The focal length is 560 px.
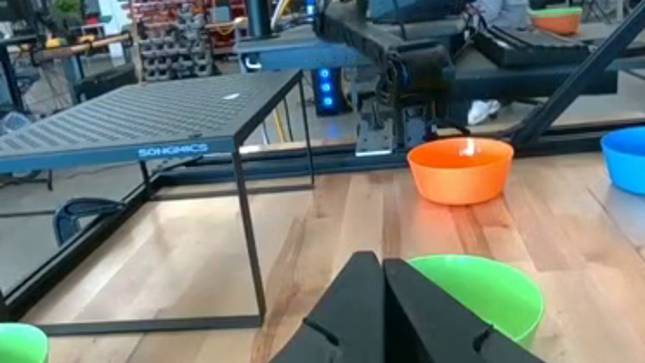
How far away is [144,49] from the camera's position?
3.436m

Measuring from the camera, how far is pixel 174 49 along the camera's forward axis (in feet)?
11.240

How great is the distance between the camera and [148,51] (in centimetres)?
343.8

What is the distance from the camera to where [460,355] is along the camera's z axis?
6.8 centimetres
